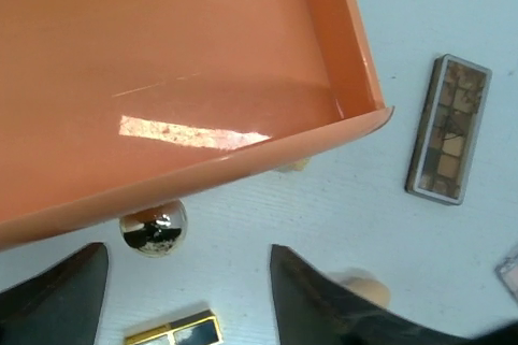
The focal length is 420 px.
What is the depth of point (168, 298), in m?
0.34
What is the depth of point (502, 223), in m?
0.40
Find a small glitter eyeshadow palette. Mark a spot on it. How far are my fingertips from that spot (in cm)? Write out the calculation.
Where the fingertips would meet: pixel (187, 253), depth ~ 14.9 cm
Small glitter eyeshadow palette: pixel (455, 100), depth ~ 37.9 cm
Ahead = object depth - fingertip depth = 37.9 - 14.9 = 23.0 cm
Right of the fingertips ~ 23.4 cm
Down from the fingertips ~ -11.2 cm
Distance = sqrt(ahead**2 + right**2 + down**2) = sqrt(23.0**2 + 23.4**2 + (-11.2)**2) = 34.7 cm
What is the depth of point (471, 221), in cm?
38.9
